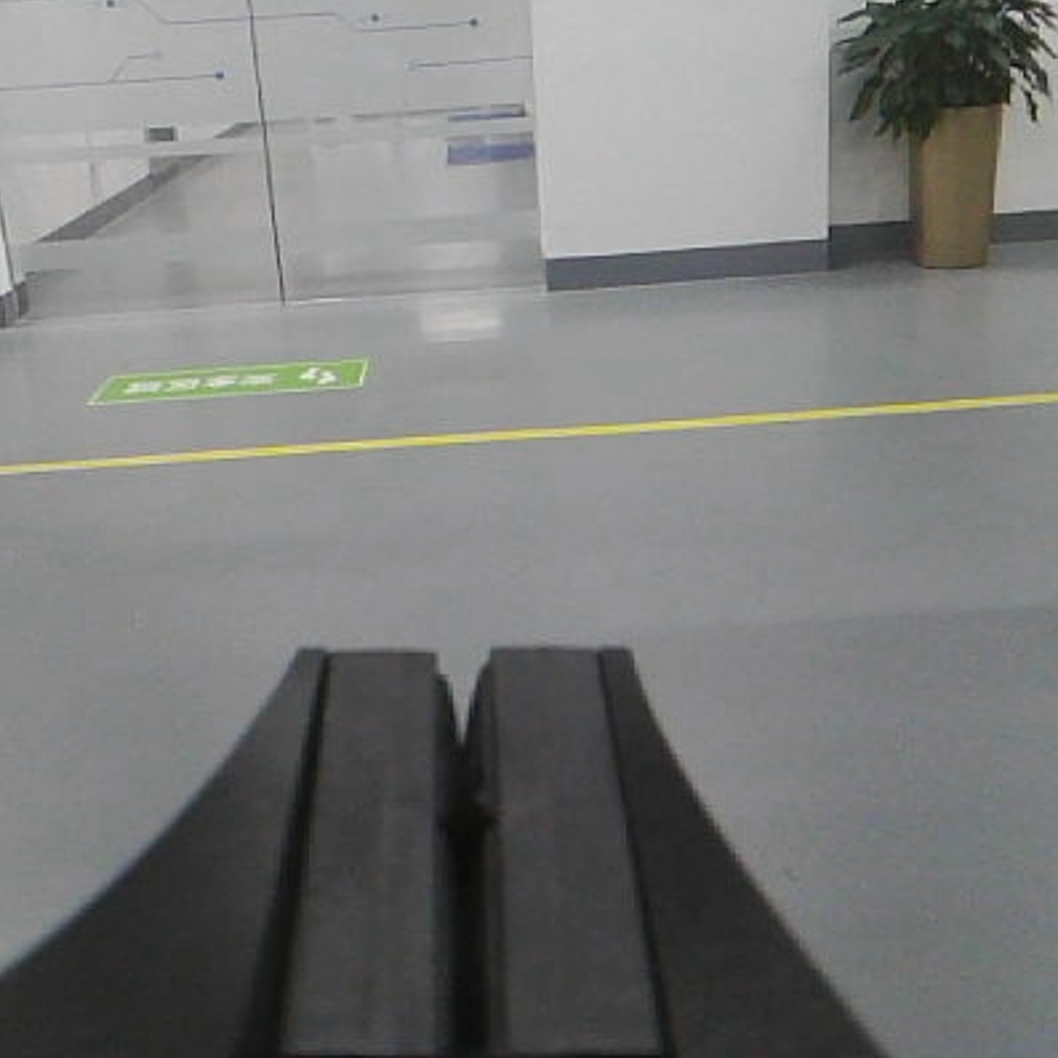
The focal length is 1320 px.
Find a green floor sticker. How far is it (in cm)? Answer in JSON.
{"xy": [227, 385], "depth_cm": 351.3}
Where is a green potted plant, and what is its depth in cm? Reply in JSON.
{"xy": [950, 110], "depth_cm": 417.3}
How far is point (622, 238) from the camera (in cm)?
432.2
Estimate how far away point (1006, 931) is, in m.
1.37
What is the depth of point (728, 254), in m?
4.35
